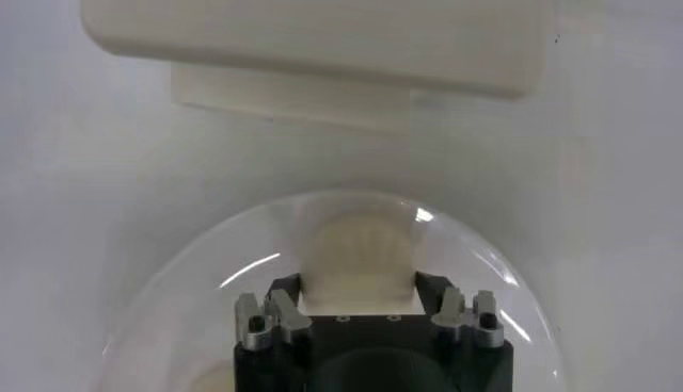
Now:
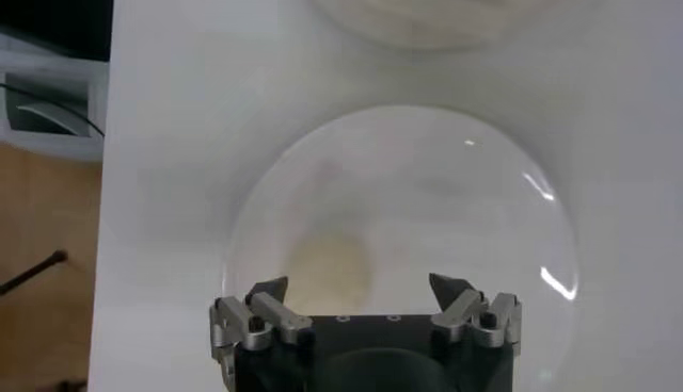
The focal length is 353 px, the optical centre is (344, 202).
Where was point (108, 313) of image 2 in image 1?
out of view
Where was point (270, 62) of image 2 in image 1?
[145, 142]
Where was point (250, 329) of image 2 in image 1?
on the gripper
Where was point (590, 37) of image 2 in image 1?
[549, 78]
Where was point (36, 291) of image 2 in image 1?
out of view
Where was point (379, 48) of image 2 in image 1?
[287, 113]
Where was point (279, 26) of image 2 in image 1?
[154, 95]
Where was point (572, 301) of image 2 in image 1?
out of view
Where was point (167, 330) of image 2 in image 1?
out of view
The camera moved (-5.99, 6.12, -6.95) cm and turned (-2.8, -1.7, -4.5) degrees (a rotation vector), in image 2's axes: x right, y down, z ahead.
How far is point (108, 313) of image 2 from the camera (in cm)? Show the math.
In image 1: out of view, so can't triangulate
Estimated depth ≈ 30.5 cm
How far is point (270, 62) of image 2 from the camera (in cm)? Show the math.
In image 1: (145, 142)
Lens distortion: small
With the camera's turn undone = (145, 142) rotated by (2.8, 1.7, 4.5) degrees = (162, 110)
Parallax in x = 162 - 270 = -108 px
Pixels from centre = 162 - 344 = -182 px
Depth = (focal length * move right - pixels from centre * move ahead) / parallax = (353 * (-5.99) - (-182) * (-6.95)) / (-108) = (-2114.47 - 1264.9) / (-108) = -3379.37 / (-108) = 31.3 cm
